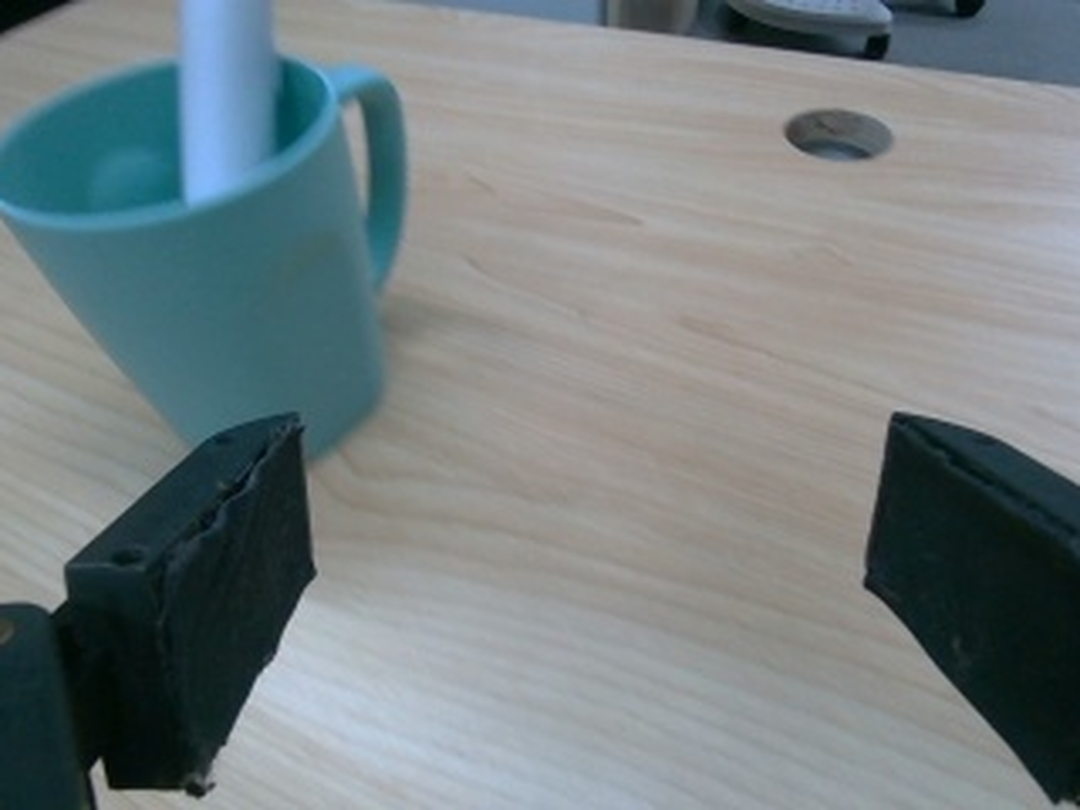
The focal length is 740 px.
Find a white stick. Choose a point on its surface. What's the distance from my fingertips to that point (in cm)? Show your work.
Where the fingertips would meet: at (582, 460), depth ≈ 11.2 cm
White stick: at (244, 86), depth ≈ 19.4 cm
Ahead = object depth − fingertip depth = 19.4 − 11.2 = 8.2 cm
Right of the fingertips ≈ -8.3 cm
Down from the fingertips ≈ -9.4 cm
Distance = √(ahead² + right² + down²) = √(8.2² + (-8.3)² + (-9.4)²) = 15.0 cm
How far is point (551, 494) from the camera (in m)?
0.222
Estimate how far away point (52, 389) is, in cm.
26.6
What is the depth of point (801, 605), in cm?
19.4
